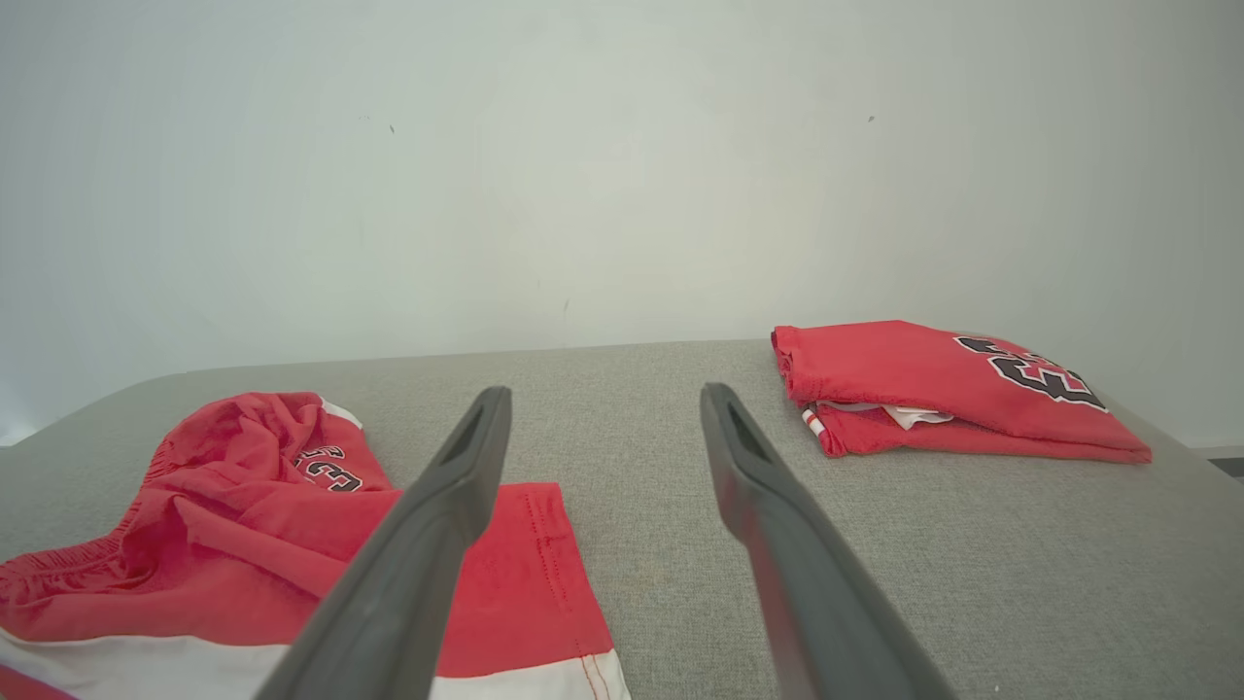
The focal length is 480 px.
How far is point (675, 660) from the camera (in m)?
0.203
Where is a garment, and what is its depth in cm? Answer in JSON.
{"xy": [243, 515], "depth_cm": 23.0}
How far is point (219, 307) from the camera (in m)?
0.715
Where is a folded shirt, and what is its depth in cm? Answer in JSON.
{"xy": [924, 389], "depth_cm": 30.8}
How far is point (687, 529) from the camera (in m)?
0.260
